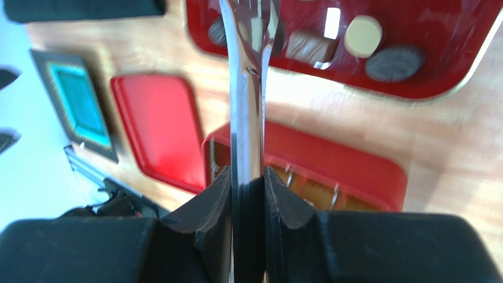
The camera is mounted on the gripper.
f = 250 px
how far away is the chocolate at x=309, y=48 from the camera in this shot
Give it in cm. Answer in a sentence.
The camera is separated from the chocolate at x=309, y=48 by 19.9 cm.

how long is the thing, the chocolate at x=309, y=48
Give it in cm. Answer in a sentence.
At its longest, the chocolate at x=309, y=48 measures roughly 3.7 cm.

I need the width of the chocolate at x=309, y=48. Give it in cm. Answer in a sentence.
Edge to edge, the chocolate at x=309, y=48 spans 2.3 cm.

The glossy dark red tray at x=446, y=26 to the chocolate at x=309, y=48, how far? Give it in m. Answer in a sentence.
The distance separating the glossy dark red tray at x=446, y=26 and the chocolate at x=309, y=48 is roughly 0.087 m.

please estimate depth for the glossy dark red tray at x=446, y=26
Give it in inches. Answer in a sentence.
In this image, the depth of the glossy dark red tray at x=446, y=26 is roughly 6.3 in.

